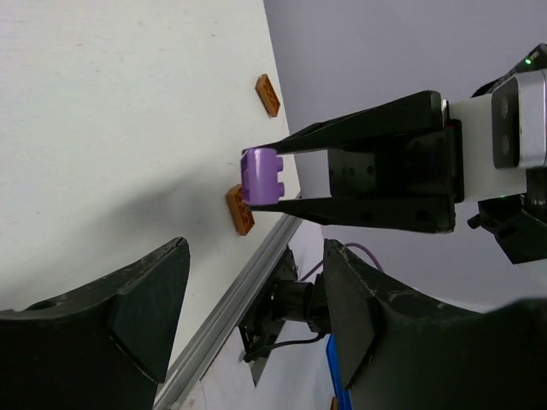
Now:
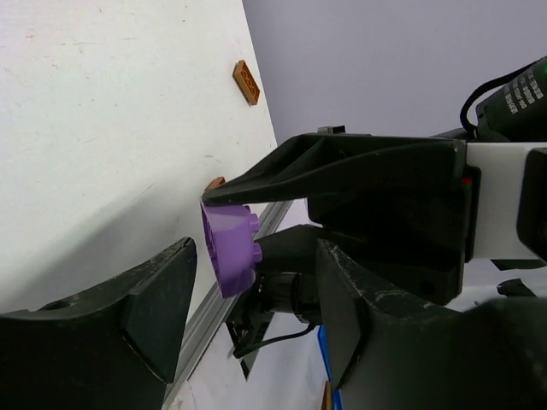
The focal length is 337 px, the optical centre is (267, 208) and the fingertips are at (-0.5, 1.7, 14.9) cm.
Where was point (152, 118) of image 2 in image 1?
[180, 123]
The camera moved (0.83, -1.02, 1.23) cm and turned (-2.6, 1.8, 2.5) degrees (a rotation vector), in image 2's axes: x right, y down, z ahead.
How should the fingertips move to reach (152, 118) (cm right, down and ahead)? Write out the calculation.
In image 1: (180, 123)
Lens distortion: small, but the point shifts too little to triangulate reliably
Estimated depth ≈ 34.0 cm
Right of the camera = (x - centre x) · depth / focal length = (152 - 267) · 34.0 / 337 = -11.6 cm
Down from the camera = (y - centre y) · depth / focal length = (118 - 208) · 34.0 / 337 = -9.1 cm
Offset = (right, down, depth) - fingertips = (-11.6, -9.1, 34.0) - (-0.5, 1.7, 14.9) = (-11.1, -10.8, 19.1) cm
Between the fingers? no
